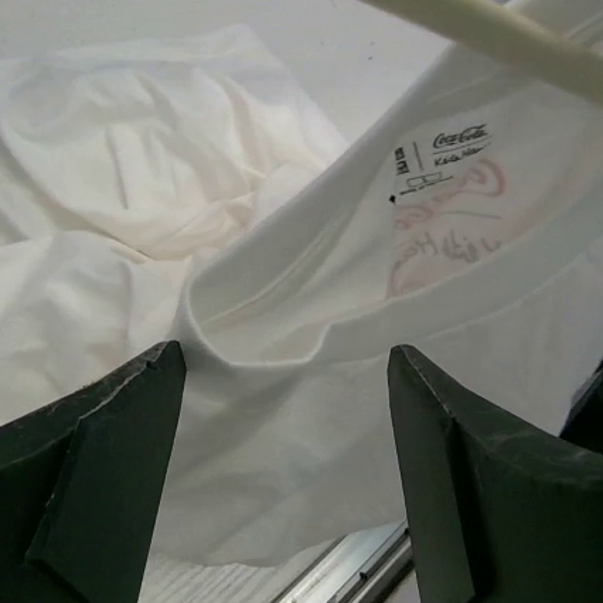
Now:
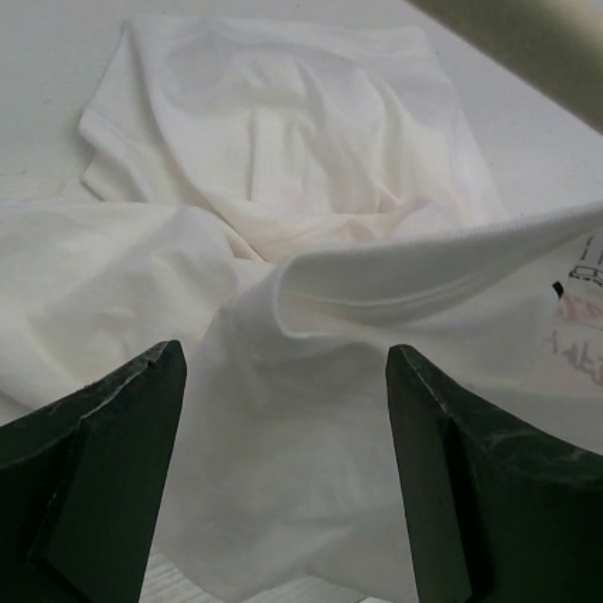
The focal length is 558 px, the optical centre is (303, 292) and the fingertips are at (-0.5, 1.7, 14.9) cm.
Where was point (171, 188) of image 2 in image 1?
[47, 218]
